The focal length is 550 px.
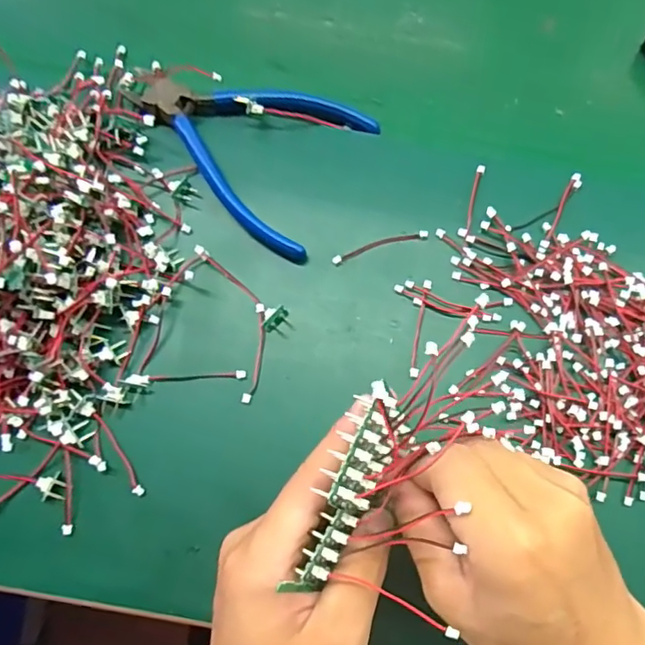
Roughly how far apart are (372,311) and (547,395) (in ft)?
0.363

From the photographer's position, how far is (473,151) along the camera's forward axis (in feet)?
1.145

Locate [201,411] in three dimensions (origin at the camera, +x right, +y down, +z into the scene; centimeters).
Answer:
(-6.5, 5.1, 31.5)

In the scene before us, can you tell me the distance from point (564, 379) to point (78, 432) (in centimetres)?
26.9

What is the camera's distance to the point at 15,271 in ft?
1.004

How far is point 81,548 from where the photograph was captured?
300 mm

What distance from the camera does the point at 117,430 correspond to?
12.52 inches

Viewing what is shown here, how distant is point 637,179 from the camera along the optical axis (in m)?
0.326

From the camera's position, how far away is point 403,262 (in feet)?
1.075

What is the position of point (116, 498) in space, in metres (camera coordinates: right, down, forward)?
(-0.109, 0.096, 0.304)

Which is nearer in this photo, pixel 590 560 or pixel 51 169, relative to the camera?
pixel 590 560

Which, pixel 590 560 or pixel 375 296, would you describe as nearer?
pixel 590 560

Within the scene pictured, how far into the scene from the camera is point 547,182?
13.11 inches

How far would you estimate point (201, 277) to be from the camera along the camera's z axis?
0.341m

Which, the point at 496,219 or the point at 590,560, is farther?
the point at 496,219

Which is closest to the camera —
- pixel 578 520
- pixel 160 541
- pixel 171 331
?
pixel 578 520

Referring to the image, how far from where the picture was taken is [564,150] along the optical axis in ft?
1.124

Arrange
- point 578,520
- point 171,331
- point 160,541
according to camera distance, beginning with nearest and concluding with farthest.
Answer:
point 578,520 → point 160,541 → point 171,331

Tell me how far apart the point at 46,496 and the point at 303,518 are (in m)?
0.175

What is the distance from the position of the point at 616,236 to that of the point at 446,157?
0.113 m

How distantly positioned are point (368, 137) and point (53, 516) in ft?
0.932

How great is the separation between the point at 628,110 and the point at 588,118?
0.026 metres

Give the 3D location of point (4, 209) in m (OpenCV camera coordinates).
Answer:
(-0.150, -0.050, 0.307)
